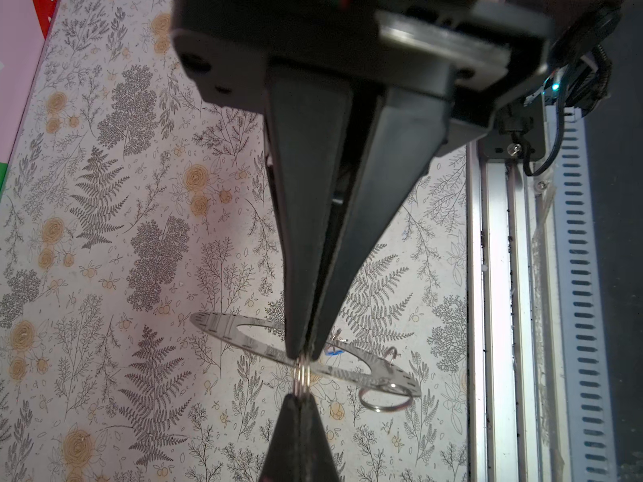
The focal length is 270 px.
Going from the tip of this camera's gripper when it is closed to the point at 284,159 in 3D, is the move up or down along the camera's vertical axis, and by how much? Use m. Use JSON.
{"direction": "up", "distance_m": 0.074}

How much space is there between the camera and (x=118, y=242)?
373mm

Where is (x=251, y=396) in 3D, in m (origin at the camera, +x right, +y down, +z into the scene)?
(-0.087, 0.179, 0.317)

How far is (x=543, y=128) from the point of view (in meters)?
0.360

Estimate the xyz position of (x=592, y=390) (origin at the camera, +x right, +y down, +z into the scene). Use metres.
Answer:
(0.284, 0.147, 0.301)

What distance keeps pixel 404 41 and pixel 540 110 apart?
0.401m

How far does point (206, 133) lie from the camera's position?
403 millimetres

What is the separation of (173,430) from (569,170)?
0.570 metres

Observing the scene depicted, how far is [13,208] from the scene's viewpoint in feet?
1.304

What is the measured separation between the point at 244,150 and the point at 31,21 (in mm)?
503

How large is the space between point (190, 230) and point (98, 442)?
0.280 m

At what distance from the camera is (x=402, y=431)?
0.991 ft

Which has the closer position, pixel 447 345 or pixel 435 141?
pixel 435 141

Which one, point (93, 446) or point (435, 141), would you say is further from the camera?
point (93, 446)

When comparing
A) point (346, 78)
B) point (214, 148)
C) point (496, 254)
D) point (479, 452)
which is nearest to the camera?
point (346, 78)

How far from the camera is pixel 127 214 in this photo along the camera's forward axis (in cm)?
38.2

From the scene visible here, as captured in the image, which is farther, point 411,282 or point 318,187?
point 411,282

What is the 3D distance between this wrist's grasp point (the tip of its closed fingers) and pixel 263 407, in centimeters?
26.7

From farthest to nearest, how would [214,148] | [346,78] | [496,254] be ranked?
[214,148], [496,254], [346,78]

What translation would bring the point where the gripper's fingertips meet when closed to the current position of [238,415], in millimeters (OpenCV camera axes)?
(-93, 144, 222)

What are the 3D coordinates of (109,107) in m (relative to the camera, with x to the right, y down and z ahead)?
(-0.351, -0.207, 0.427)

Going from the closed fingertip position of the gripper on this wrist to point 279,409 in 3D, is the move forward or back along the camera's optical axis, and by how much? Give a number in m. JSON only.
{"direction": "forward", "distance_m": 0.221}

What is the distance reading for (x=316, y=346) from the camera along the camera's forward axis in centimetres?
9.1

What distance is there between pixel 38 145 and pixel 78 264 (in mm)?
221

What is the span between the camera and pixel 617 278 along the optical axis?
32.5cm

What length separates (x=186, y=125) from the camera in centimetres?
40.8

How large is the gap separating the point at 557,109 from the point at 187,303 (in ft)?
1.594
